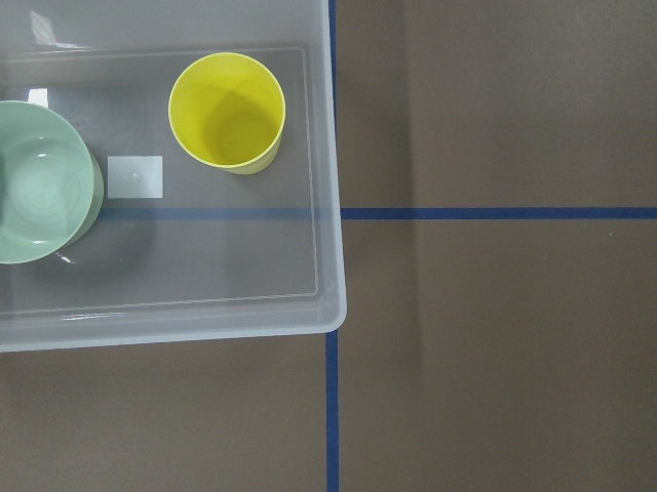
1. For this image, determine the depth of point (387, 159). In centimetres, please.
40.4 cm
2. please estimate depth for point (400, 311)
In centimetres, please.
40.1 cm
3. Tell me the distance from the viewpoint to point (645, 23). In centimetres, please.
41.5 cm
4. Can you tell if point (586, 271) is more than 20 cm away from the camera? Write 1 for yes and 0 for no.
1
5. Depth reading at point (220, 464) (centimetres)?
39.1 cm
6. What is the depth value of point (130, 161) (centimetres)?
39.7 cm
